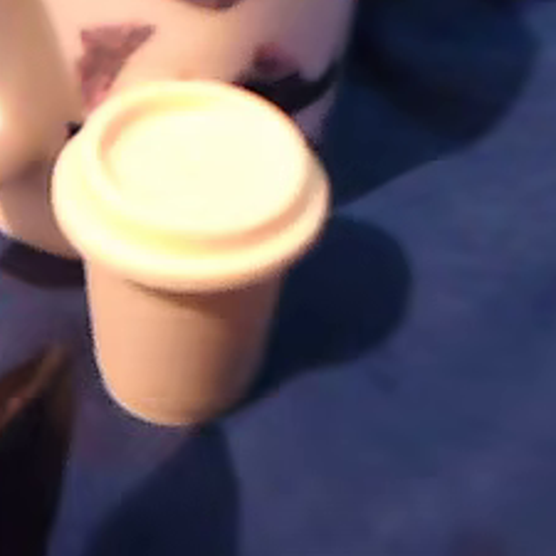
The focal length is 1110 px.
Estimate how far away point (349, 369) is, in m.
0.17
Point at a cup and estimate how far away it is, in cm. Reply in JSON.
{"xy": [189, 189], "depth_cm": 14.0}
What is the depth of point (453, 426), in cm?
16.3
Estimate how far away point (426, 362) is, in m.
0.17
